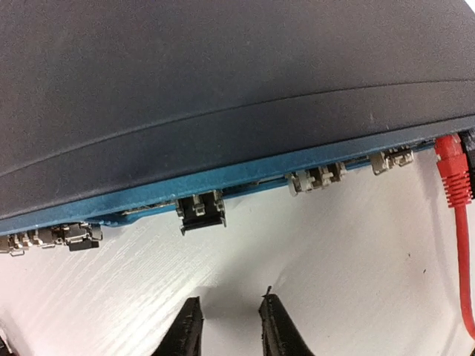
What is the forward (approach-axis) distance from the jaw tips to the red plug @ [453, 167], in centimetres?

1.1 cm

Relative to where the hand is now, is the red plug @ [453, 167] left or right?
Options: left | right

right

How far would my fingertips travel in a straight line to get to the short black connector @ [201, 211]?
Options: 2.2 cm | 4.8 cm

4.8 cm

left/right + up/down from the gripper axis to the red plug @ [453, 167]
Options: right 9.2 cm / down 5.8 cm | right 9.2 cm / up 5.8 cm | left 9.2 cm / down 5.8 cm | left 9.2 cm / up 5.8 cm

right 9.2 cm / up 5.8 cm

